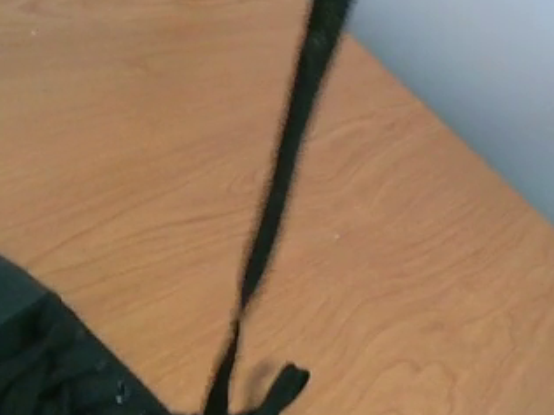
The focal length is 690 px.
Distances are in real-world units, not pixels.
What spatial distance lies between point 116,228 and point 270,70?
0.26 m

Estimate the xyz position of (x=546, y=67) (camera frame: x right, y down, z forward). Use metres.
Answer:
(0.280, -0.146, 0.699)

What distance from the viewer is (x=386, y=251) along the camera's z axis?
496mm

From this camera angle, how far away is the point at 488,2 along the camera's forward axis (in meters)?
0.72

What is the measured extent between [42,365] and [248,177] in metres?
0.24

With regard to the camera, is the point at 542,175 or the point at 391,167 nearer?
the point at 391,167

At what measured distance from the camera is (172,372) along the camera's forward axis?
340 mm

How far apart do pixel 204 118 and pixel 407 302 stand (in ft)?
0.64

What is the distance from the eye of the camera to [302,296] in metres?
0.42

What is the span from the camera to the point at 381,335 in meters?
0.43

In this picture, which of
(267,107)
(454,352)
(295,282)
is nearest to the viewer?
(295,282)

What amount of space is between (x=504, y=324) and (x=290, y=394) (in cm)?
21.8

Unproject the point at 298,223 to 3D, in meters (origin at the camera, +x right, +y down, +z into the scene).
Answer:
(0.015, 0.011, 0.469)

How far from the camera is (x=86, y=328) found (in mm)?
285

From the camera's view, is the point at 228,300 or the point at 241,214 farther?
the point at 241,214

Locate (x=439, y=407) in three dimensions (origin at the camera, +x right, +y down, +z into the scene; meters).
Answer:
(0.099, 0.121, 0.413)

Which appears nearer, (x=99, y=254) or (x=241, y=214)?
(x=99, y=254)

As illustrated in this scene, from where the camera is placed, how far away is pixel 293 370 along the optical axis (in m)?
0.37

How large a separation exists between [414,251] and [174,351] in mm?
230

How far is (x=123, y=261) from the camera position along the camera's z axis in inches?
14.67

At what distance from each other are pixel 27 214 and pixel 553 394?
36.9 cm

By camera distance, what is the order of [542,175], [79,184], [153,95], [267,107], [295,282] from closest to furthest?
1. [79,184]
2. [295,282]
3. [153,95]
4. [267,107]
5. [542,175]

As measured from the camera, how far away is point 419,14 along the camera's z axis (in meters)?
0.76
